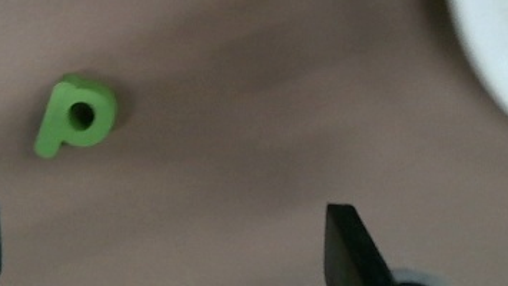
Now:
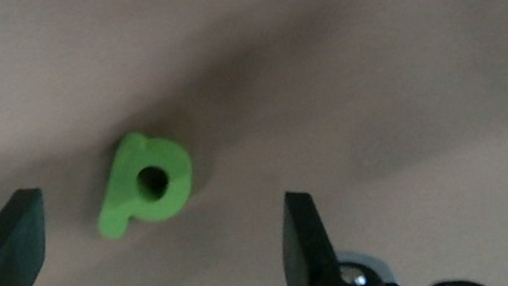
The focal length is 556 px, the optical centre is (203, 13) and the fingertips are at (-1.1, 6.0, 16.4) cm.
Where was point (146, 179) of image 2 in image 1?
[76, 111]
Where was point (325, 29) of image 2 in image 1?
[238, 7]
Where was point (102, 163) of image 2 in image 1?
[42, 94]
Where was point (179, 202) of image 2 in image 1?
[103, 133]
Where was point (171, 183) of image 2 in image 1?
[96, 117]
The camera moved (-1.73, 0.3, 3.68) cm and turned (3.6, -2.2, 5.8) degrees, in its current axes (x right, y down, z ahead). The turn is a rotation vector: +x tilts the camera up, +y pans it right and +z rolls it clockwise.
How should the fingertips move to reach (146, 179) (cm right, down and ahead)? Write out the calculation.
Match in image 1: (76, 111)
Lens distortion: small
Corrected for the turn = (76, 111) rotated by (-3.6, 2.2, -5.8) degrees = (109, 158)
Parallax in x = 109 - 146 = -37 px
Pixels from centre = 109 - 203 = -94 px
Depth = (focal length * move right - pixels from centre * move ahead) / parallax = (556 * (-1.73) - (-94) * 3.68) / (-37) = (-961.88 - (-345.92)) / (-37) = -615.96 / (-37) = 16.6 cm
Right of the camera = (x - centre x) * depth / focal length = (146 - 203) * 16.6 / 556 = -1.7 cm
Down from the camera = (y - centre y) * depth / focal length = (179 - 13) * 16.6 / 556 = 5.0 cm
From the fingertips = (right, down, depth) - fingertips = (-1.7, 5.0, 16.6) - (-1.1, 6.0, 16.4) = (-0.6, -1.0, 0.2) cm
Between the fingers? yes
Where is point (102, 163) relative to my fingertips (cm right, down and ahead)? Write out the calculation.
Match in image 1: (42, 94)
Lens distortion: small
Corrected for the turn = (42, 94) rotated by (-3.6, 2.2, -5.8) degrees = (74, 144)
Parallax in x = 74 - 102 = -28 px
Pixels from centre = 74 - 203 = -129 px
Depth = (focal length * move right - pixels from centre * move ahead) / parallax = (556 * (-1.73) - (-129) * 3.68) / (-28) = (-961.88 - (-474.72)) / (-28) = -487.16 / (-28) = 17.4 cm
Right of the camera = (x - centre x) * depth / focal length = (102 - 203) * 17.4 / 556 = -3.2 cm
Down from the camera = (y - centre y) * depth / focal length = (163 - 13) * 17.4 / 556 = 4.7 cm
From the fingertips = (right, down, depth) - fingertips = (-3.2, 4.7, 17.4) - (-1.1, 6.0, 16.4) = (-2.1, -1.3, 1.0) cm
Between the fingers? maybe
